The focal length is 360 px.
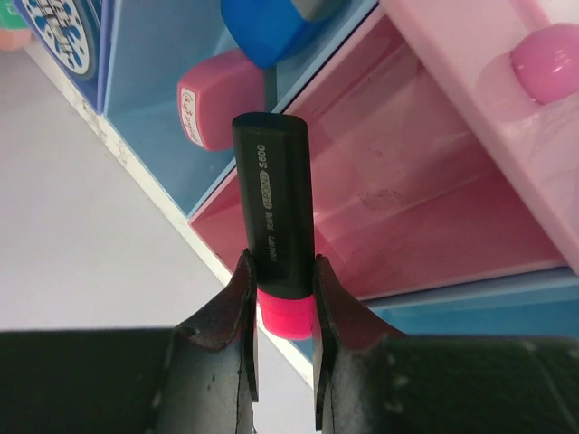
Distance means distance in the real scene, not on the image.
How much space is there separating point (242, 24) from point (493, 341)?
0.166 metres

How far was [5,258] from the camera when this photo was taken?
0.342 m

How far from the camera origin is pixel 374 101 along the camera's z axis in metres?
0.165

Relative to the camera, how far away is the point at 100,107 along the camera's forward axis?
0.185 m

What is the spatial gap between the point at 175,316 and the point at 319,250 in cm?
24.2

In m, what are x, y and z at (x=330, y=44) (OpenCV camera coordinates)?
(0.009, -0.042, 0.086)

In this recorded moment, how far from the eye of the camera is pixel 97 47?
0.154 metres

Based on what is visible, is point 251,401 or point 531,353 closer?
point 531,353

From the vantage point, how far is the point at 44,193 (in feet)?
1.232

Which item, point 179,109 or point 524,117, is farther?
point 179,109

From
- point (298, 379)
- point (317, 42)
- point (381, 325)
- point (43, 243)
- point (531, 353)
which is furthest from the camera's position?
point (298, 379)

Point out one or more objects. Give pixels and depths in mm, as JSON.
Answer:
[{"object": "pink bin", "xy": [399, 207], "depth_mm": 194}, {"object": "pink highlighter", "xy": [274, 207], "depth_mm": 121}, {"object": "pink eraser", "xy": [210, 112], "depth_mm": 167}]

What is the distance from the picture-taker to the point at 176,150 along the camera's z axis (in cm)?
20.8

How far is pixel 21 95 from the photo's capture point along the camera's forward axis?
0.391 m

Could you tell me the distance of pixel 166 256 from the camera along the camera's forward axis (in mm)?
419

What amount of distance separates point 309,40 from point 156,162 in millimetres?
105

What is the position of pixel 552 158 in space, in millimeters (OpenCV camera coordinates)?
(60, -14, 81)

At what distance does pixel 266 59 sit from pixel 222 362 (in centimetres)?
14.2
